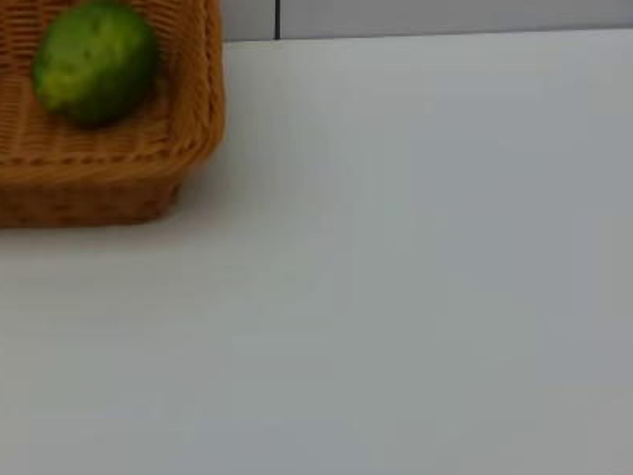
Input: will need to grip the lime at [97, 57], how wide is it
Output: It's about 6.9 centimetres across.
